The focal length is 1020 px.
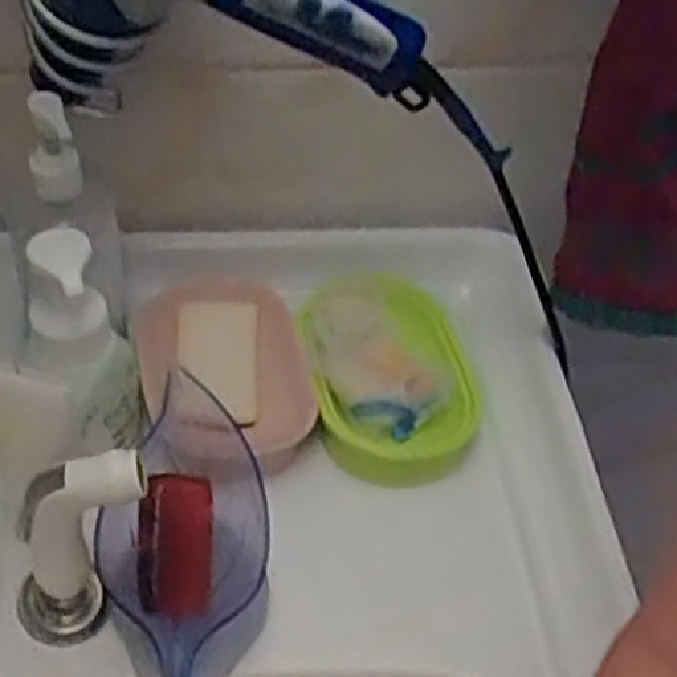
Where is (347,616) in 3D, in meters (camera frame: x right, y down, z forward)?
(0.005, 0.163, 0.600)

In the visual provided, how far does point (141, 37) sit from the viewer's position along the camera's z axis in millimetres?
557

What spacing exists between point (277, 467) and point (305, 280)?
167mm

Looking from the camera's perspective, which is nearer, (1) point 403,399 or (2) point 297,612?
(2) point 297,612

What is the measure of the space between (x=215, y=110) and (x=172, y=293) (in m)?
0.133

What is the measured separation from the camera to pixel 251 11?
0.520 meters

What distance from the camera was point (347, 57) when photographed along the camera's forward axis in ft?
1.736

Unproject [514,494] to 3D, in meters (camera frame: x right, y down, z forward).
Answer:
(0.108, 0.097, 0.646)

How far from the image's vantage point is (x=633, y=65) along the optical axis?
21.70 inches

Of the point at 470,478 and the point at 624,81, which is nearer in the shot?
the point at 624,81

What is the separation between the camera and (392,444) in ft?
2.142

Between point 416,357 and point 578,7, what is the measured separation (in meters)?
0.261

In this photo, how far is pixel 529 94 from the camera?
2.417 ft

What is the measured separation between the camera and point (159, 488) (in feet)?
1.782

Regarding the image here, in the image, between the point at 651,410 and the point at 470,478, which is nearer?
the point at 470,478

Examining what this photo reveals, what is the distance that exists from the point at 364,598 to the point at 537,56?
379mm

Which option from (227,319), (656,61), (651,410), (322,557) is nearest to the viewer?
(656,61)

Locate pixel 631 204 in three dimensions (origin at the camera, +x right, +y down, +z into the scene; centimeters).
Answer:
(16.6, -7.6, 60.2)

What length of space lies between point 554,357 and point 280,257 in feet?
0.668

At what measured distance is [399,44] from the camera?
0.525 meters

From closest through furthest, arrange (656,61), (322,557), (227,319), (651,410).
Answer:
(656,61) → (322,557) → (227,319) → (651,410)

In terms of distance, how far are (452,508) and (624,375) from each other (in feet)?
1.374

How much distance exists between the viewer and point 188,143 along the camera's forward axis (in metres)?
0.710
